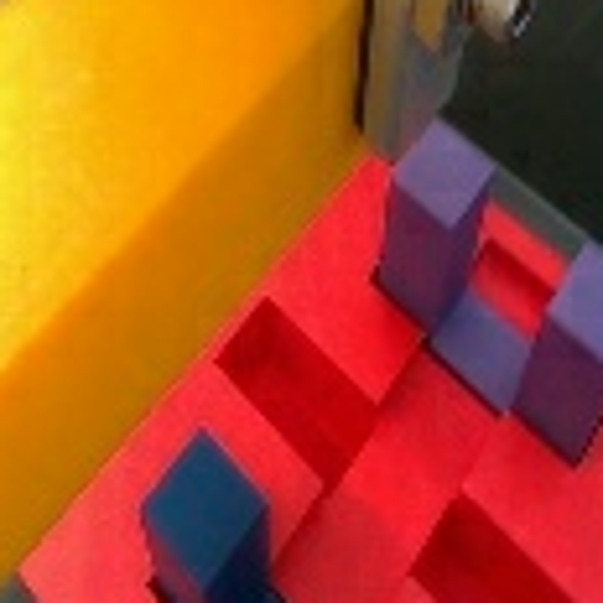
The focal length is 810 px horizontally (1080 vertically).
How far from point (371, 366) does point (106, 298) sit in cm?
26.1

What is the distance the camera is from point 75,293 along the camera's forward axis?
90 millimetres

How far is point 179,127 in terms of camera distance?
99mm

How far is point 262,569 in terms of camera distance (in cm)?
29.9

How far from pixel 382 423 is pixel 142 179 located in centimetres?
26.4

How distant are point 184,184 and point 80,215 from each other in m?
0.01

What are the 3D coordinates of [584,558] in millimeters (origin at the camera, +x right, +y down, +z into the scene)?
(106, 72, 319)

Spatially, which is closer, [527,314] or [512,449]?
[512,449]

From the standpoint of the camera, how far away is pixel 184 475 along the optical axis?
10.60 inches

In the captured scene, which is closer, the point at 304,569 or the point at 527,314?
the point at 304,569

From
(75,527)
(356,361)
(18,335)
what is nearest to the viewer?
(18,335)

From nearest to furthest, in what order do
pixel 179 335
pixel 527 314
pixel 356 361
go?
1. pixel 179 335
2. pixel 356 361
3. pixel 527 314

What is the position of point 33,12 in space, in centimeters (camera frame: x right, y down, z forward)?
(-3.6, -2.9, 10.5)

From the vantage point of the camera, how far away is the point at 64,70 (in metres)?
0.10

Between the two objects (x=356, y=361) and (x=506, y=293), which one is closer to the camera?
(x=356, y=361)

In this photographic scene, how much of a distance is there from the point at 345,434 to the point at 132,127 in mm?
284

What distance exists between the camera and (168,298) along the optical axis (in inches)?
4.23

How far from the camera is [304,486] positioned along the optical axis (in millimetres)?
328

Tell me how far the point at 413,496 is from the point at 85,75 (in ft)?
0.85

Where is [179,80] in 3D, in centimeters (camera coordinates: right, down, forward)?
(-1.6, -2.1, 10.2)

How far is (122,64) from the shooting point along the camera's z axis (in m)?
0.10

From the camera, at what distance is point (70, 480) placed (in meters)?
0.11
